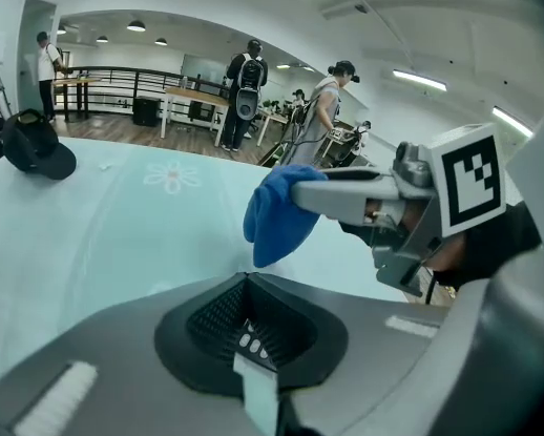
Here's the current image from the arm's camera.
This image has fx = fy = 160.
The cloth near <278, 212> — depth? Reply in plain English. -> Close to 17cm.
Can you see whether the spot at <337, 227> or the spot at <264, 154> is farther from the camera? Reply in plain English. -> The spot at <264, 154> is farther.
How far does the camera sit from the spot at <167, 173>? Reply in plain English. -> Roughly 34cm from the viewpoint.
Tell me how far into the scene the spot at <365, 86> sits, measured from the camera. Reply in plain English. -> It's roughly 334cm from the lens.
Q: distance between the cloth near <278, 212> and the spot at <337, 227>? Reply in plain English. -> I get 38cm.
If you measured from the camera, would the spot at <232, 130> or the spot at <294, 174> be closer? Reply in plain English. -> The spot at <294, 174> is closer.
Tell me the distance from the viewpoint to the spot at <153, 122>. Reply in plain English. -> 192cm from the camera.
